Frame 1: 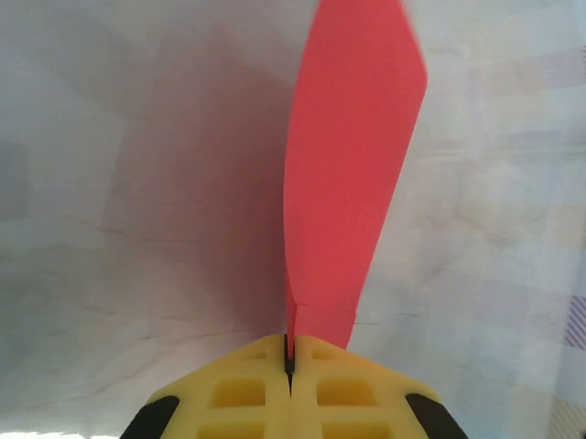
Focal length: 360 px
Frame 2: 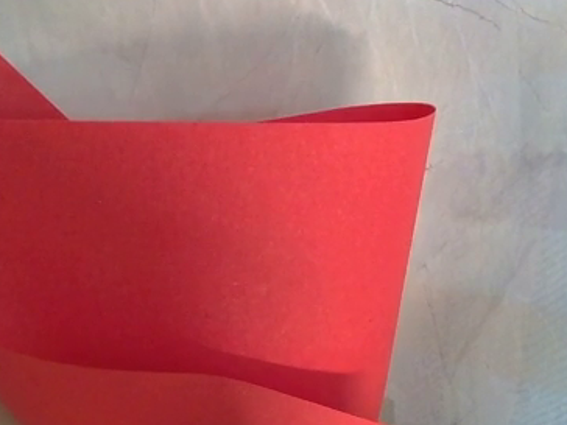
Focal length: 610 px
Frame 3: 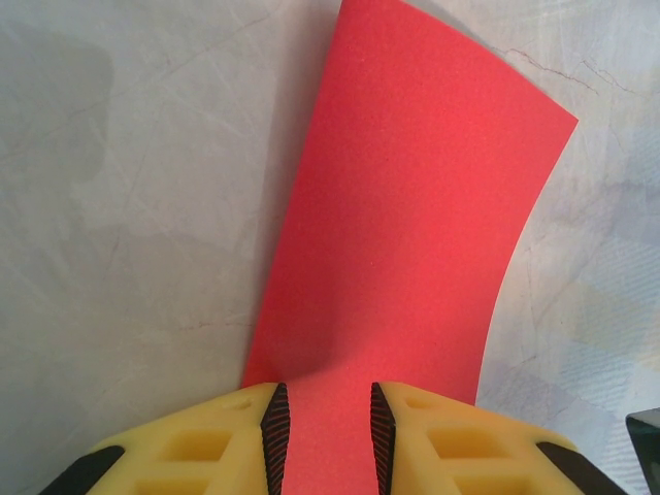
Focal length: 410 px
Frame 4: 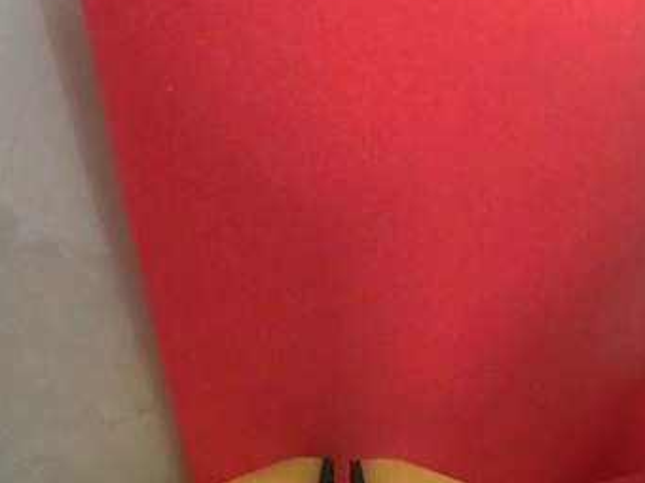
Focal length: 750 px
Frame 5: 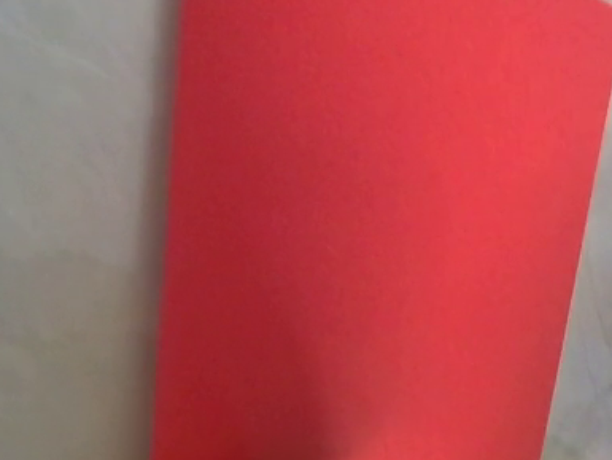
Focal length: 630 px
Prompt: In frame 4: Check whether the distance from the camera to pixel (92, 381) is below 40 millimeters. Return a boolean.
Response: False

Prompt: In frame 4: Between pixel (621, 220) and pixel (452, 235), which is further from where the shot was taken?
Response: Pixel (621, 220)

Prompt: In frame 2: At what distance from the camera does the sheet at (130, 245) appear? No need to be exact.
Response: 77 millimeters

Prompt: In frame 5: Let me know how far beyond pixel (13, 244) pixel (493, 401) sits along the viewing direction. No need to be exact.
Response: 50 millimeters

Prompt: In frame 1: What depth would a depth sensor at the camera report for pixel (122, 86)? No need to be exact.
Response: 103 millimeters

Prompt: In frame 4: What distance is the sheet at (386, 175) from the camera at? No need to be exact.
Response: 90 millimeters

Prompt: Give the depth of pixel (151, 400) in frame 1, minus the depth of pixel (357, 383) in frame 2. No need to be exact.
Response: -50 millimeters

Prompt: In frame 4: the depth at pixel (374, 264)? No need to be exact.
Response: 92 millimeters

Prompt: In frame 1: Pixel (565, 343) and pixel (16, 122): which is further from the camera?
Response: Pixel (565, 343)

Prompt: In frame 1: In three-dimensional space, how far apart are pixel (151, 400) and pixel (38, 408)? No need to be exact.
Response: 58 millimeters

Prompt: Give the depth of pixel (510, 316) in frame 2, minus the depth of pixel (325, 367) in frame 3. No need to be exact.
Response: 101 millimeters

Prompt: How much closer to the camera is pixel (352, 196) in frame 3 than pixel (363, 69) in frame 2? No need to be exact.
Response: 30 millimeters

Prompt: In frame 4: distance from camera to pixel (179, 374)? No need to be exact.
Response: 80 millimeters

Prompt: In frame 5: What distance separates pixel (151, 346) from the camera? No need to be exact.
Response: 93 millimeters

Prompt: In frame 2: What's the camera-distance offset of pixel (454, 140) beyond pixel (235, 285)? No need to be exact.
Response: 68 millimeters

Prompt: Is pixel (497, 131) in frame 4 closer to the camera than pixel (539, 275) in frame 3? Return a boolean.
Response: True

